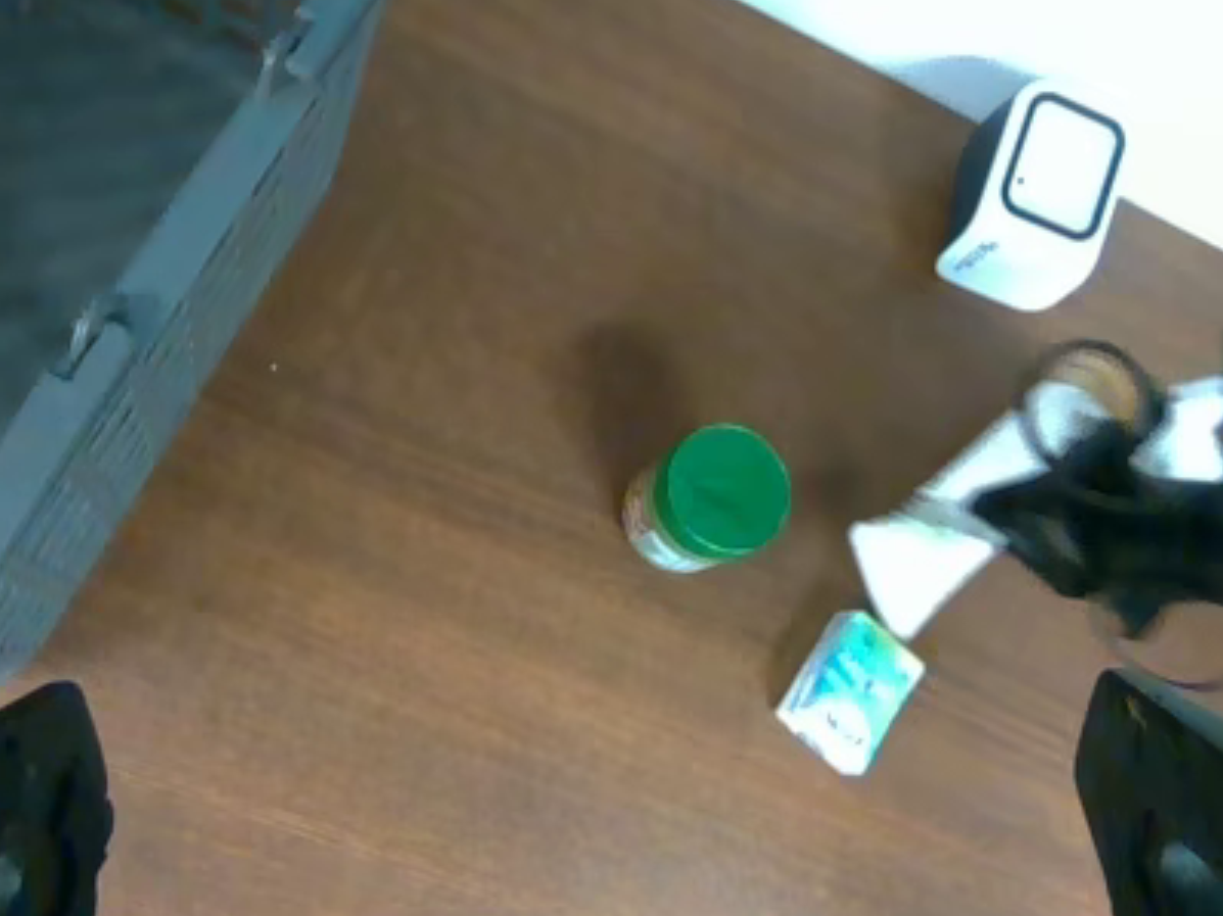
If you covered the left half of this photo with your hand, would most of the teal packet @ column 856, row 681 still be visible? yes
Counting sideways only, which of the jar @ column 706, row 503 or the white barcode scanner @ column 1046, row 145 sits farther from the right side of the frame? the jar
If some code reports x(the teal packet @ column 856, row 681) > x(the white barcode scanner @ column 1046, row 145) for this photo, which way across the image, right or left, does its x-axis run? left
